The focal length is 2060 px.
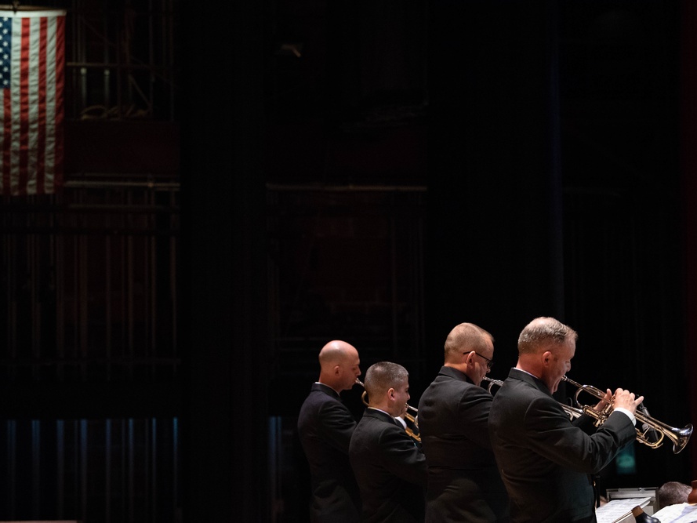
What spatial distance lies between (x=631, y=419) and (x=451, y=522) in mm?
1245

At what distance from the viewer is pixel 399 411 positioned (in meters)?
9.71

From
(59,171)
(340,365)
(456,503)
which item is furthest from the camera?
(59,171)

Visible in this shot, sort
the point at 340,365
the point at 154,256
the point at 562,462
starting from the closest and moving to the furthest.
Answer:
the point at 562,462 < the point at 340,365 < the point at 154,256

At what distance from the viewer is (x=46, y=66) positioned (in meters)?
17.4

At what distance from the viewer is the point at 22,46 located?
17.4m

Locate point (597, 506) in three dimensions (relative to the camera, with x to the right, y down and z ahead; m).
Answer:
(1.24, 1.21, 10.21)

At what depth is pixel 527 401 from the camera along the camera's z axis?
23.7 feet

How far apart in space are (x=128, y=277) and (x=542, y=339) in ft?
47.8

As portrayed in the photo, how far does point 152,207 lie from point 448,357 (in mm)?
12101

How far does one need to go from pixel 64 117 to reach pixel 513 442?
13902 mm

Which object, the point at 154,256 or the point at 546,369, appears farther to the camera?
the point at 154,256

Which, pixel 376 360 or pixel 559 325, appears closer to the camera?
pixel 559 325

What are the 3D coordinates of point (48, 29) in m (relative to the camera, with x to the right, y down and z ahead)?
(-2.54, -1.97, 17.42)

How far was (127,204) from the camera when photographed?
21629mm

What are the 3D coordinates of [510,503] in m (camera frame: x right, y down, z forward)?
(0.60, 0.89, 7.55)

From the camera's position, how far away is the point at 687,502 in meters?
8.87

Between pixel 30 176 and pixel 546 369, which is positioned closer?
pixel 546 369

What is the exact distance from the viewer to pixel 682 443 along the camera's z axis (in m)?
8.44

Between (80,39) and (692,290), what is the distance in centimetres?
710

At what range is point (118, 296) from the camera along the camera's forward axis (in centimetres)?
2178

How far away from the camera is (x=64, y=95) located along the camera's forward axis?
20.5 metres

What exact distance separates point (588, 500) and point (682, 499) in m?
2.35
